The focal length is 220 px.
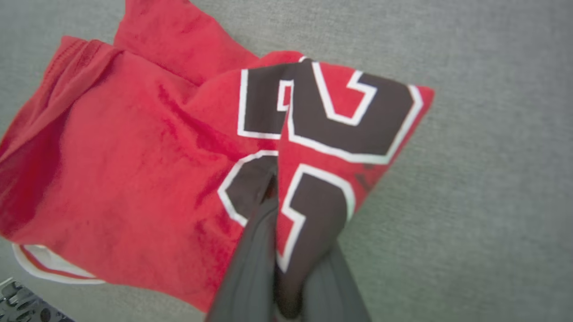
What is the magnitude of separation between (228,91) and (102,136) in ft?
0.33

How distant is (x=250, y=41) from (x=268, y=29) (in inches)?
0.60

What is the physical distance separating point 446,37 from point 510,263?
0.14 metres

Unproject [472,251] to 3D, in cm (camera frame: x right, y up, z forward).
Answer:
(10.0, -5.1, 11.2)

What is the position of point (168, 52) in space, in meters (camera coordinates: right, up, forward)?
(-0.082, 0.074, 0.153)

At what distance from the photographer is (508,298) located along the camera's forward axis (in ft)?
0.35

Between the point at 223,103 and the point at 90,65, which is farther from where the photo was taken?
the point at 90,65

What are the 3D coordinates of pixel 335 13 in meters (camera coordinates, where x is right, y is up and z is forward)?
(0.035, 0.099, 0.149)

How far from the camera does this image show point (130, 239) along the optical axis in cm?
13.5

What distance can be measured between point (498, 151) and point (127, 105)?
0.770 feet

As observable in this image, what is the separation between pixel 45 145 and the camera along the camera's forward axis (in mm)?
152

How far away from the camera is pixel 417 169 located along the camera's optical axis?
12.2 cm

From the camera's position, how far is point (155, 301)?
0.14 m

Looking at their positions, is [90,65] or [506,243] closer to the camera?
[506,243]

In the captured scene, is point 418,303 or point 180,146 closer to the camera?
point 418,303

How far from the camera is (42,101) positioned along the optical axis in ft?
0.51

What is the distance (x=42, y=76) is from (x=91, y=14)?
0.07 m

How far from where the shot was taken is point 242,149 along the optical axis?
13.0 centimetres

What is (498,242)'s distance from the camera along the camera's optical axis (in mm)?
111

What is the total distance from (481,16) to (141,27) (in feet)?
0.78

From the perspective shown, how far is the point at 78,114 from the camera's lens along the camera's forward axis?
0.504ft
